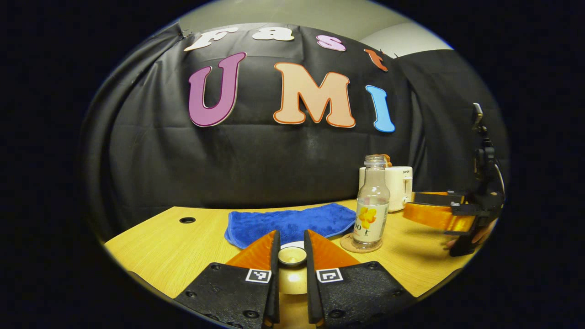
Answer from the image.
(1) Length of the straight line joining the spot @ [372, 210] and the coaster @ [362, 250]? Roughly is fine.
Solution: ~94 millimetres
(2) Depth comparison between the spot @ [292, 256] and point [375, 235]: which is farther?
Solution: Point [375, 235]
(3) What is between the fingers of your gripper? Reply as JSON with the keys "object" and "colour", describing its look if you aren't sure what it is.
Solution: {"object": "rounded object with a dark-rimmed top", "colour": "pale yellow"}
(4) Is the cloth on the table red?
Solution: No, it's blue.
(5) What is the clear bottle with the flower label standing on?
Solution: The clear bottle is standing on a round coaster on the wooden table.
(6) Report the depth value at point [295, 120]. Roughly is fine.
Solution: ~482 millimetres
